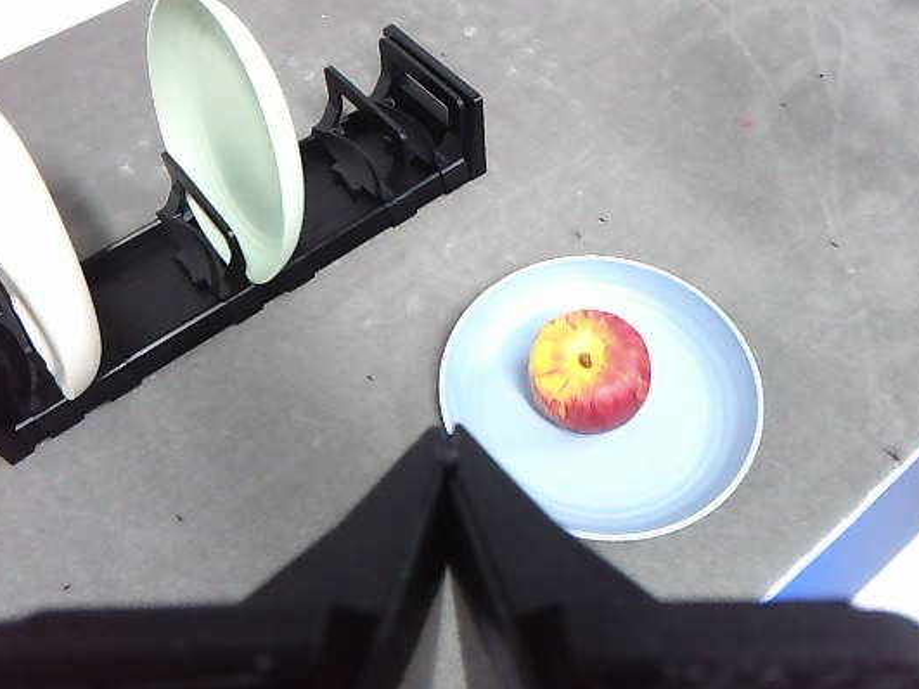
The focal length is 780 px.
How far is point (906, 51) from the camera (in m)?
0.676
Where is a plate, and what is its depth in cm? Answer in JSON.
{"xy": [693, 449], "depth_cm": 48.1}
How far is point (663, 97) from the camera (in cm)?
66.7
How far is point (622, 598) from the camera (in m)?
0.075
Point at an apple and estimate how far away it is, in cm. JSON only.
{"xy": [589, 371], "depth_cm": 45.7}
